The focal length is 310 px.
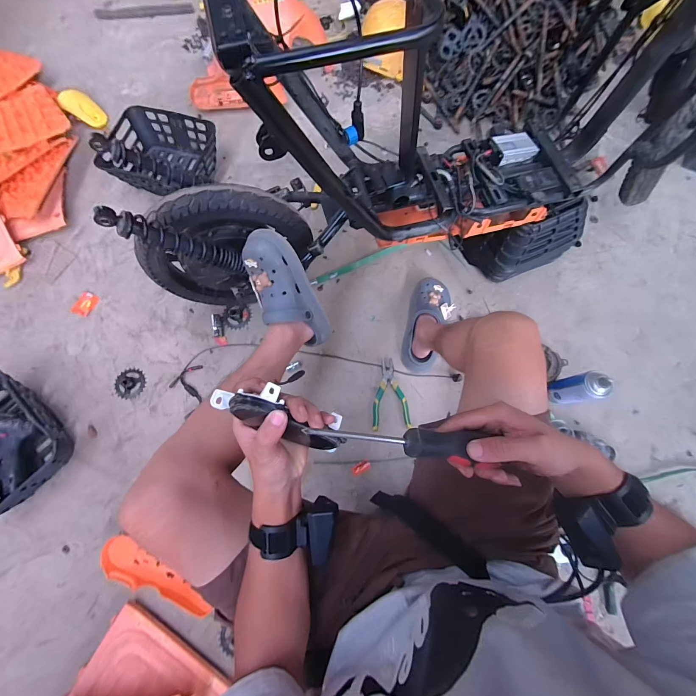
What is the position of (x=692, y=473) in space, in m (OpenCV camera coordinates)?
(0.979, 0.356, 0.891)

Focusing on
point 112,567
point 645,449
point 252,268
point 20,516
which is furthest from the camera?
point 645,449

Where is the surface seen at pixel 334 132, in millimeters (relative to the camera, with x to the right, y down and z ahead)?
(-29, -449, 654)

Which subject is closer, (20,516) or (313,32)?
(20,516)

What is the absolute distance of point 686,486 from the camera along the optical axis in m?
0.876

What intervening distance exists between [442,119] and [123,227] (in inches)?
47.47

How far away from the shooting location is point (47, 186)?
106.0 centimetres

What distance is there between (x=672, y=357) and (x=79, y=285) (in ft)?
6.324

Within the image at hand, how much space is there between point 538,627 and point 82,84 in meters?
2.122

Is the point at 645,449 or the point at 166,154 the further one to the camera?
the point at 166,154

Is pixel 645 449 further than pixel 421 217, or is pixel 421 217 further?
pixel 645 449

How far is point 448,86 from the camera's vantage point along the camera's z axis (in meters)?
1.207

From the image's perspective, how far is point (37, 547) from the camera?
30.33 inches

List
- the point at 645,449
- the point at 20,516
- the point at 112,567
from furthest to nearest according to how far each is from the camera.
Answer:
1. the point at 645,449
2. the point at 20,516
3. the point at 112,567

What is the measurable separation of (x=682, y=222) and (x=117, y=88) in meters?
2.320

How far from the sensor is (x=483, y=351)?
46.1 cm

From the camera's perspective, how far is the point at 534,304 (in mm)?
1001

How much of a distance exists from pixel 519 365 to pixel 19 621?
3.995ft

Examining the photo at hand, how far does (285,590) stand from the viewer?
353 mm

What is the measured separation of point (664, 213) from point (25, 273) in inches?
88.84

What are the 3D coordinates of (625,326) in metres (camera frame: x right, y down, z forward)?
(0.907, -0.070, 1.023)

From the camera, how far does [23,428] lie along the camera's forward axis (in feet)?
2.701

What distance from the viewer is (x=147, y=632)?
2.307ft
